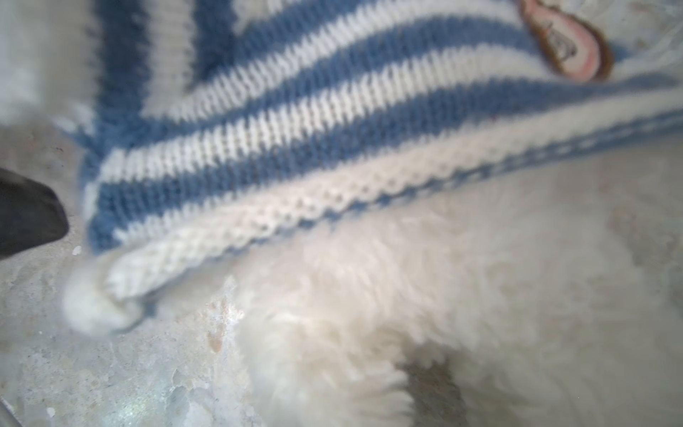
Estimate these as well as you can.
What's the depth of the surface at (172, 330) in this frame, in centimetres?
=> About 15.8 cm.
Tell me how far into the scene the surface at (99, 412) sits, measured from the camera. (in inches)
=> About 6.6 in.
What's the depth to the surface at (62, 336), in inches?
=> 7.1 in from the camera.
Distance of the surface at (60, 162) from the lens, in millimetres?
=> That's 198 mm.
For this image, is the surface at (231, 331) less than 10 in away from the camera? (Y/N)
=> Y
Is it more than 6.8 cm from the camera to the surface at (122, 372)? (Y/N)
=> Y
